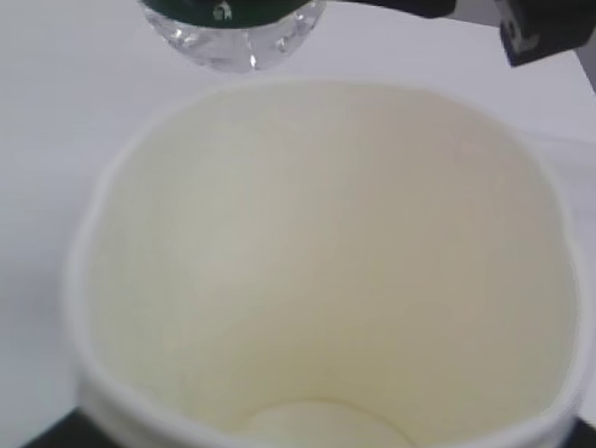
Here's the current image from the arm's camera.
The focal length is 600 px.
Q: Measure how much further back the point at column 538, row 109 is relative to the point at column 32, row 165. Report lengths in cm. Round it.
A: 10 cm
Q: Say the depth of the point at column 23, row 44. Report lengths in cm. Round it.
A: 37 cm
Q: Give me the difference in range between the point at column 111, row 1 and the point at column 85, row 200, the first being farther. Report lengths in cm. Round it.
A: 17 cm
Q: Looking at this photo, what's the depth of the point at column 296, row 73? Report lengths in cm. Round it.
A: 38 cm
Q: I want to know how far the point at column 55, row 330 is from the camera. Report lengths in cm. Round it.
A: 21 cm
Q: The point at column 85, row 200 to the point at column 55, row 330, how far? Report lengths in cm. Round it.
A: 7 cm
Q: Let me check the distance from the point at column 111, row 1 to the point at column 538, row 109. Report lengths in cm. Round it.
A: 31 cm
